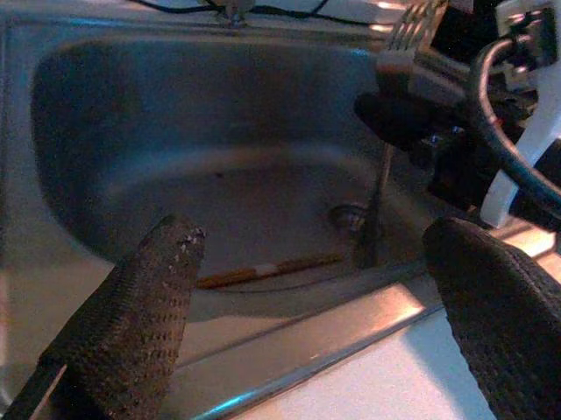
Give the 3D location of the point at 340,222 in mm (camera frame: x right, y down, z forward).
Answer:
(78, 13, 484)

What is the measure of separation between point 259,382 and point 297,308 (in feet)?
0.122

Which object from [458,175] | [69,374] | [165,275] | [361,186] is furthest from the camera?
[361,186]

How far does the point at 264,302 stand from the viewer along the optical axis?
0.513ft

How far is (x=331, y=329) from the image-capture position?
15.3cm

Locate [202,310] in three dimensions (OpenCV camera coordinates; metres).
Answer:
(-0.033, 0.040, 0.146)

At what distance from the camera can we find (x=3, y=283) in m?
0.141

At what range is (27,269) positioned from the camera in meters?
0.149

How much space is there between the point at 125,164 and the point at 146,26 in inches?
5.99

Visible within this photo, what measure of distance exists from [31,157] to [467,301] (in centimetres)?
23.0

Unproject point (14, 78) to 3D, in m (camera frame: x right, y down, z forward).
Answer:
(-0.198, -0.100, 0.261)

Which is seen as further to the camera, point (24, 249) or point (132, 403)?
point (24, 249)

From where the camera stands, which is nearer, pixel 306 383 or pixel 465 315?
pixel 465 315

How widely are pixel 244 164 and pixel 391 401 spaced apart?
1.303 ft

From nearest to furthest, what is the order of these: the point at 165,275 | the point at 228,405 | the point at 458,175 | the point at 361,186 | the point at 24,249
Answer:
the point at 165,275, the point at 228,405, the point at 24,249, the point at 458,175, the point at 361,186

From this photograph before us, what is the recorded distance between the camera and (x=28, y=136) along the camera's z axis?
21.8 centimetres

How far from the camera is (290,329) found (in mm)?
148

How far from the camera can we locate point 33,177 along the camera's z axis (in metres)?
0.192

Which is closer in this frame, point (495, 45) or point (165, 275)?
point (165, 275)

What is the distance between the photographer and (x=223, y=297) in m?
0.154

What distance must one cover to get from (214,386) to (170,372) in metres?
0.054

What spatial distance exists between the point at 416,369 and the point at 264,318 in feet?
0.230

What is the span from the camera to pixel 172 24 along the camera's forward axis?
39.3 cm
